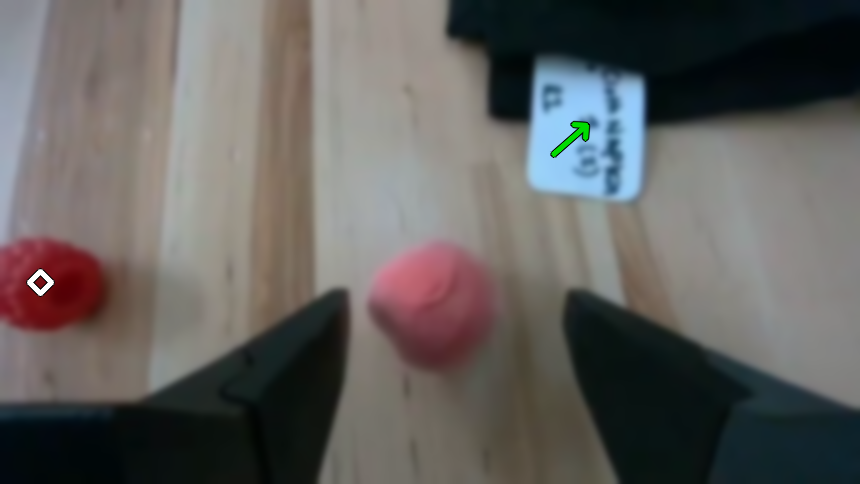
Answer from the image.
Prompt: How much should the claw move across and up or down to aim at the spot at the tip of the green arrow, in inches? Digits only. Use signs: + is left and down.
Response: [-1.6, -1.5]

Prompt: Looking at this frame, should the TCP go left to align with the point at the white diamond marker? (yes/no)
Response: Yes.

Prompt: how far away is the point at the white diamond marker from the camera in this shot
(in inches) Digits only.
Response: 4.3

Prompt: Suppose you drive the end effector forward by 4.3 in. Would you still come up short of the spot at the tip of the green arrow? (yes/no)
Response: No.

